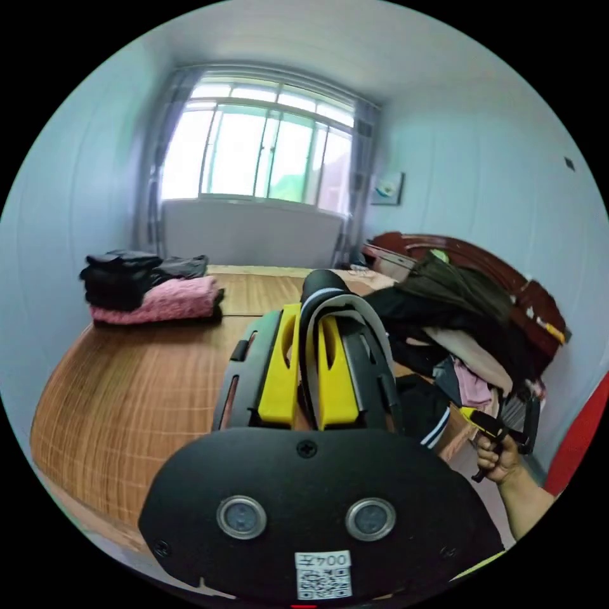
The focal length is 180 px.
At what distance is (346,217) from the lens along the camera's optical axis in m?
2.54

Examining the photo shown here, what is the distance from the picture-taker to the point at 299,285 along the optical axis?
1362mm

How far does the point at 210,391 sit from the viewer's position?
0.43m

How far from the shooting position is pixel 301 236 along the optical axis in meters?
2.42

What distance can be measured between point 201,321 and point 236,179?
84.28 inches

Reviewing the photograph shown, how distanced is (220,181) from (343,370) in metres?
2.66

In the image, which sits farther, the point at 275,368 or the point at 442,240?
the point at 442,240

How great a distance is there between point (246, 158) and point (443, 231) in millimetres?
2533

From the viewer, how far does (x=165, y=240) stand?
1.75 metres

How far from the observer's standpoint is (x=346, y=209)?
2.50 metres

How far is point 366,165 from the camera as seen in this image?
7.041ft

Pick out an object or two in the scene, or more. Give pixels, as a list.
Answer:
- black sweatpants (330, 299)

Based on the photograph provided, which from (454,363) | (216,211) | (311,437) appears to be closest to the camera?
(311,437)

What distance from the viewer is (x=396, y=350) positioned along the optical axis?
28.62 inches

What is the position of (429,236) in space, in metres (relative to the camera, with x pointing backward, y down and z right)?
(-1.563, -0.780, 1.326)

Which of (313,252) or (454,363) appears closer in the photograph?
(454,363)

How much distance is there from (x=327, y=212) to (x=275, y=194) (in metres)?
0.81

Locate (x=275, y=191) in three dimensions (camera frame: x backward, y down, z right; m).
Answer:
(-2.119, -1.606, -0.424)
